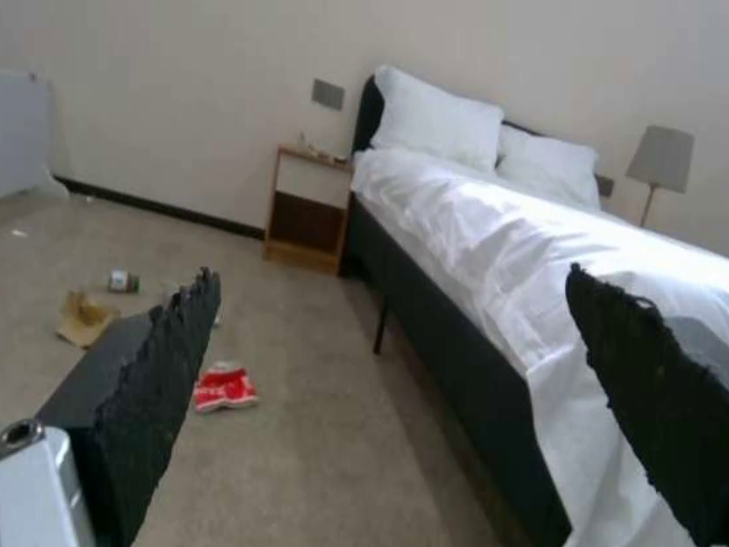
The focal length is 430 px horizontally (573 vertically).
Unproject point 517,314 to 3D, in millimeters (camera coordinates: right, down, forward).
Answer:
(274, 56, 760)

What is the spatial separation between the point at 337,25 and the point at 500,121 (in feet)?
3.265

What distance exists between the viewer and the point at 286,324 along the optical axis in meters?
1.610

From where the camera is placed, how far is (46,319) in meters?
1.181

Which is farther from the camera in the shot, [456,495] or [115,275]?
[115,275]

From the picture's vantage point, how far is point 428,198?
1208mm

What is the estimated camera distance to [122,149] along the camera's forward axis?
2.234 m

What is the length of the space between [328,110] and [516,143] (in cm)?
110.1

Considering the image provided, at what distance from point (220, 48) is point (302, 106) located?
0.476m

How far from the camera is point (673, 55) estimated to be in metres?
2.774

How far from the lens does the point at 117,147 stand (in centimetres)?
222.8

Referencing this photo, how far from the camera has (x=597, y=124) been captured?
9.209 feet

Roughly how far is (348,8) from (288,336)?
150.1 centimetres

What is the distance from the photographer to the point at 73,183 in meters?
2.228

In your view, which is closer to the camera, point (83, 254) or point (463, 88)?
point (83, 254)

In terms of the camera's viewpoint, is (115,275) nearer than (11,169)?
Yes

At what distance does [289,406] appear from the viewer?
45.71 inches

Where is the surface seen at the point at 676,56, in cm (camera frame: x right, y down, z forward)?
(202.4, -105.4, 278.0)

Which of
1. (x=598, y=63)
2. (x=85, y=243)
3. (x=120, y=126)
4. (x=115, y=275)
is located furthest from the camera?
(x=598, y=63)

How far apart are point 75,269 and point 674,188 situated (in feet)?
10.052

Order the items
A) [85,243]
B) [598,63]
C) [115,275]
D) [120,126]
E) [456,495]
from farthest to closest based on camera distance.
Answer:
[598,63], [120,126], [85,243], [115,275], [456,495]

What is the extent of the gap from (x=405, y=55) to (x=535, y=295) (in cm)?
198.1

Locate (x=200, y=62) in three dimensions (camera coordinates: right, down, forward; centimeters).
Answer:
(-85.7, -82.8, 223.9)
